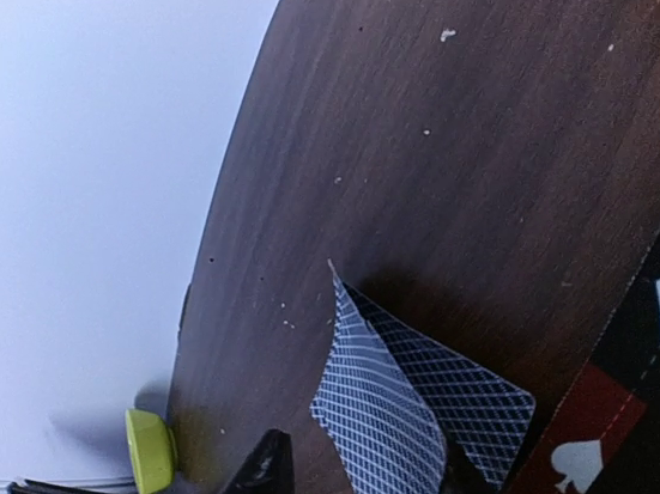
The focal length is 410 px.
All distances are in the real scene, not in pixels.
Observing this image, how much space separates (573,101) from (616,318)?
49mm

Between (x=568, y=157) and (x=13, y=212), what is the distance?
34.9 cm

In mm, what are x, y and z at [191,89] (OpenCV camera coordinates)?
(-94, -105, 249)

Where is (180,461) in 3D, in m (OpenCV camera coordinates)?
(-0.179, 0.255, 0.417)

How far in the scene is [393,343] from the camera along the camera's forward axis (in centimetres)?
11.7

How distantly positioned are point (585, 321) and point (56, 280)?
1.239 feet

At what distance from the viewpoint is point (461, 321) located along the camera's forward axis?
10.3cm

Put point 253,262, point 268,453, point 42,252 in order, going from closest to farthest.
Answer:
point 268,453, point 253,262, point 42,252

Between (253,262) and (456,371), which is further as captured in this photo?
(253,262)

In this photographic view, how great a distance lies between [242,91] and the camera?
0.26 meters

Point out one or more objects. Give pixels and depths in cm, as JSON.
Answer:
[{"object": "green bowl", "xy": [149, 449], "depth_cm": 38.5}]

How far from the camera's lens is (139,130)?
0.837 ft

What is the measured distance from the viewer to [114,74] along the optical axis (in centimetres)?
22.4

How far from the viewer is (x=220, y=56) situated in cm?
24.2

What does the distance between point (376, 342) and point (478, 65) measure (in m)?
0.09

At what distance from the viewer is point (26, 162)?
0.23 m

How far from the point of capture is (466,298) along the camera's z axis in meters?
0.10

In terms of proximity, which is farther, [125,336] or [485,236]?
[125,336]
